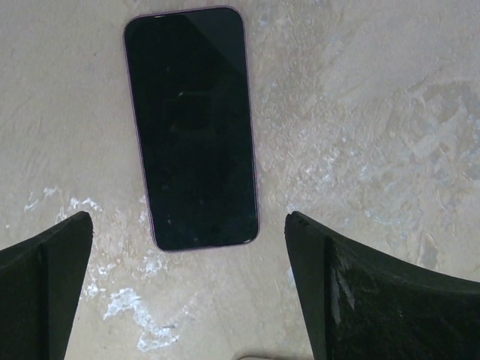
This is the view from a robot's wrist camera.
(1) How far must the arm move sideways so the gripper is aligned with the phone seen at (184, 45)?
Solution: Left by 0.1 inches.
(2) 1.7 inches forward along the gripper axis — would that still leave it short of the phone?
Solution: Yep.
